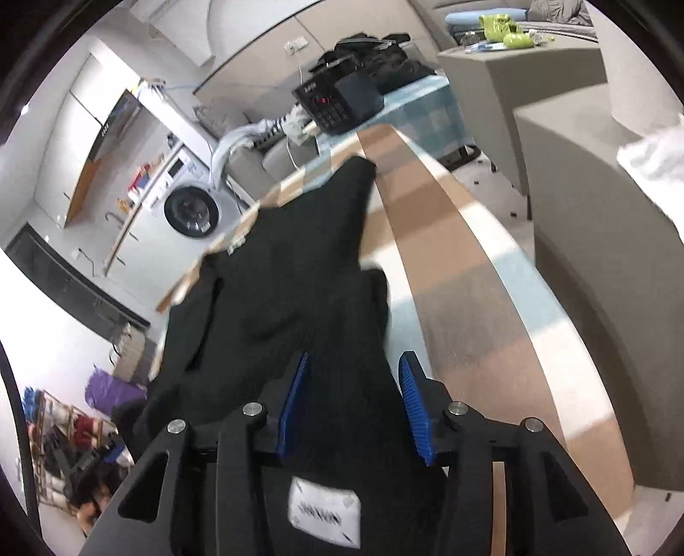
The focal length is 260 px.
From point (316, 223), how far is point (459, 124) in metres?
0.897

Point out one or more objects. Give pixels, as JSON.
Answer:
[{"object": "white label", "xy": [325, 518]}]

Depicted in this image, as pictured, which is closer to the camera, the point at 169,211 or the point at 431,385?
the point at 431,385

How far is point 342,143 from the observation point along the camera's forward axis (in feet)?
1.631

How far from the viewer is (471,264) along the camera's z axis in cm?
18.3

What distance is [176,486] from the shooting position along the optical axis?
0.042 m

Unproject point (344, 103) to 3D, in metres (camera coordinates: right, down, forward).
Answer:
(-0.027, -0.655, 0.735)

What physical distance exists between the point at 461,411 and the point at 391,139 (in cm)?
43.0

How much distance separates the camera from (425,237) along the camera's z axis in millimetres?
224

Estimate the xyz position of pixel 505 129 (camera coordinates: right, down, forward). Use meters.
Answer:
(0.367, -0.392, 0.459)

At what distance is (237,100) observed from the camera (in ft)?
5.369

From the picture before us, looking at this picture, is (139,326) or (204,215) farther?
(139,326)

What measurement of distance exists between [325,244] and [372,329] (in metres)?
0.117

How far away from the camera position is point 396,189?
289 millimetres

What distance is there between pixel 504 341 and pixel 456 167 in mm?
1068

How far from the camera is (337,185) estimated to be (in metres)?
0.321

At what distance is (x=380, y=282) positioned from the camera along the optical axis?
0.218 m

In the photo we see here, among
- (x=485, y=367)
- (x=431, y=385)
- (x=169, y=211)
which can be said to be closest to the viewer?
(x=431, y=385)
